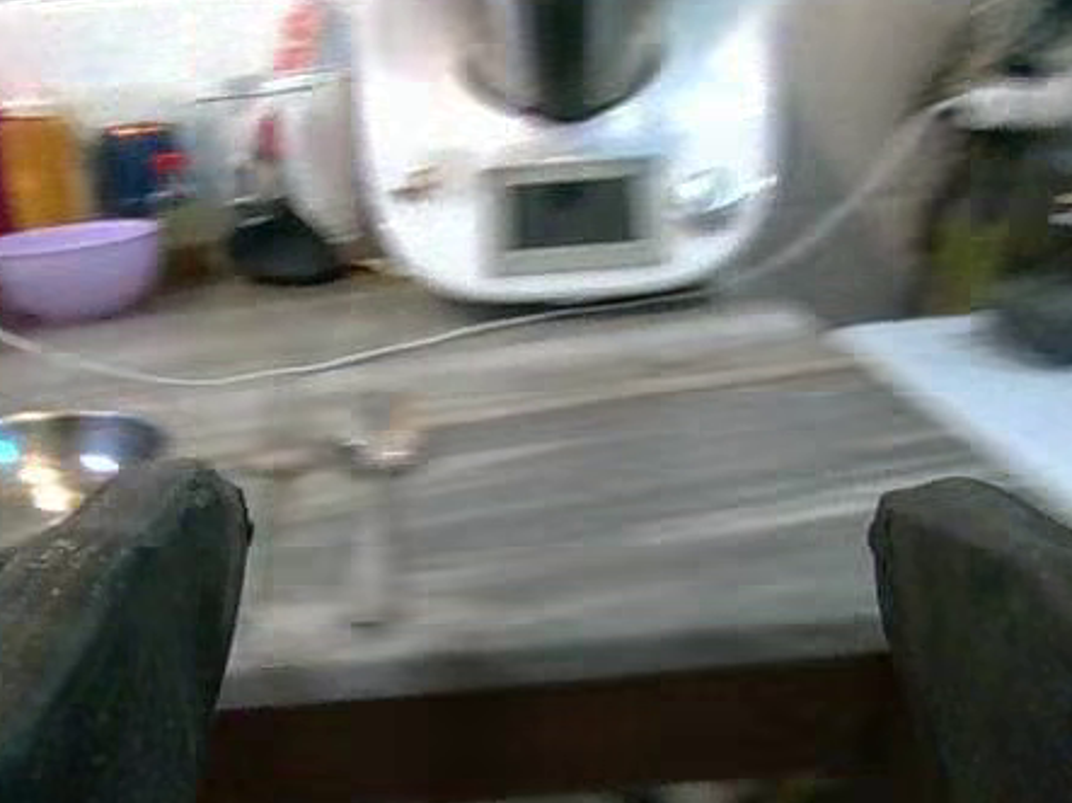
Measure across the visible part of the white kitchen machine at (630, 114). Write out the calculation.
True size: about 31.4 cm
Endpoints: (356, 114), (780, 114)
Size in the image = 780 - 356 = 424 px
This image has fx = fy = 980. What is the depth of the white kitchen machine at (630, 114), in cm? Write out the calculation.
Distance from the camera = focal length * true size / size in the image = 980 * 31.4 / 424 = 72.6 cm
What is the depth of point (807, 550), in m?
0.366
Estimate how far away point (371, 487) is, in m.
0.449
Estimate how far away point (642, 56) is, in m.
0.730
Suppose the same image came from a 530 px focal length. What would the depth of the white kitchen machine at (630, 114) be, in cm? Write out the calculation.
Distance from the camera = focal length * true size / size in the image = 530 * 31.4 / 424 = 39.2 cm
